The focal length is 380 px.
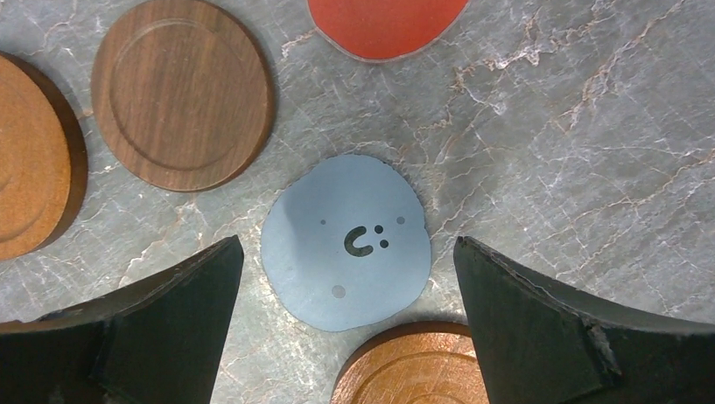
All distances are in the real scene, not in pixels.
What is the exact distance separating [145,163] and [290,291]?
95 mm

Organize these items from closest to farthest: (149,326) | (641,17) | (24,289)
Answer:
(149,326), (641,17), (24,289)

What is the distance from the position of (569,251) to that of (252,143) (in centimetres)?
15.5

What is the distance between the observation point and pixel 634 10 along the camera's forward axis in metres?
0.158

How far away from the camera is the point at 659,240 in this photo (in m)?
0.173

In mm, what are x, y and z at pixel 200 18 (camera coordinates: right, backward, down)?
(-70, -167, -82)

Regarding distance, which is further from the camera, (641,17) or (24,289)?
(24,289)

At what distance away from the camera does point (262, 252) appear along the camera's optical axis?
190 mm

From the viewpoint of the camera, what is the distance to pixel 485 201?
6.95 inches

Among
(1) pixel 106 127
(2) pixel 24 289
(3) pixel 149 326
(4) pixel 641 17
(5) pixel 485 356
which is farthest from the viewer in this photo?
(2) pixel 24 289

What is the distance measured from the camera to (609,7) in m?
0.159

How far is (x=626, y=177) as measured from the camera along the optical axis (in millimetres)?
169

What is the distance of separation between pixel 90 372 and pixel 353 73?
147mm

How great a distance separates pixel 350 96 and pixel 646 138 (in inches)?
5.17

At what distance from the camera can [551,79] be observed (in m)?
0.165

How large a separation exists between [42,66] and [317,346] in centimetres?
19.9

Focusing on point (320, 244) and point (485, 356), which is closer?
point (485, 356)

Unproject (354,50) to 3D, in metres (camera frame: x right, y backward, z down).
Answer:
(-0.001, -0.170, -0.069)

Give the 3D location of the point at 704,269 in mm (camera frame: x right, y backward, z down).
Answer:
(157, -173, 31)

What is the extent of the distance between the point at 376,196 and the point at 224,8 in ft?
0.368

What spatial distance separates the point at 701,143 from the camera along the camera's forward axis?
164mm

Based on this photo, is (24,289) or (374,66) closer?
(374,66)

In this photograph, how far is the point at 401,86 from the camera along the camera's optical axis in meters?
0.171
